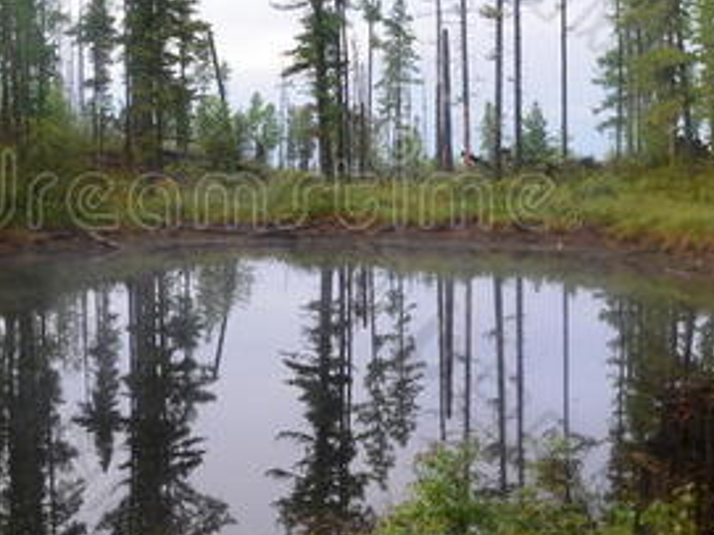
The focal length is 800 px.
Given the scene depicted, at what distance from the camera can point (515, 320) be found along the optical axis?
17978 mm

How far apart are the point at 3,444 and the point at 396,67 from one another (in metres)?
56.0

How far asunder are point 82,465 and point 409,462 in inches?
153

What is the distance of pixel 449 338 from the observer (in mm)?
16196

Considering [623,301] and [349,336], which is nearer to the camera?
[349,336]

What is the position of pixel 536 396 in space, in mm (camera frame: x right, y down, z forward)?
(2559, 1822, 12349)

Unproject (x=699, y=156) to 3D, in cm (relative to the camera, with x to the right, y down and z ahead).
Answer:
(1352, -458, 3324)

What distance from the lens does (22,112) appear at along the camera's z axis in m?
36.5

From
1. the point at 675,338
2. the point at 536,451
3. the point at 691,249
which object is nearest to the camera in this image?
the point at 536,451

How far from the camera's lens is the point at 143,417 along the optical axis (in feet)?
37.5

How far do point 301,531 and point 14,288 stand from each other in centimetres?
1646

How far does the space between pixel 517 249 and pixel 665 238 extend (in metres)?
5.01

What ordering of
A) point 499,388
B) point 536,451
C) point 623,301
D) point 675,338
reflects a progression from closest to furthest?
point 536,451 < point 499,388 < point 675,338 < point 623,301

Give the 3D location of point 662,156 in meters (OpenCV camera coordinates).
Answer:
(13.08, -4.95, 35.87)

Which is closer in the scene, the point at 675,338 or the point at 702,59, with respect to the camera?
the point at 675,338

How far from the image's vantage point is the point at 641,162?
1428 inches

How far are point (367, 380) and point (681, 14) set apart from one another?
2464 centimetres

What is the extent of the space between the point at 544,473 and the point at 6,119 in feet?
127

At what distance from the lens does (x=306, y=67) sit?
3638 cm

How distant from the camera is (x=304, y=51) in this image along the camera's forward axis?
36.3 meters

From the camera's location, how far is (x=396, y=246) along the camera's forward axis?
31.1 meters

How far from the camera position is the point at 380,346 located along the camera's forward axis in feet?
51.2

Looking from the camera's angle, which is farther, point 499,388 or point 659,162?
point 659,162
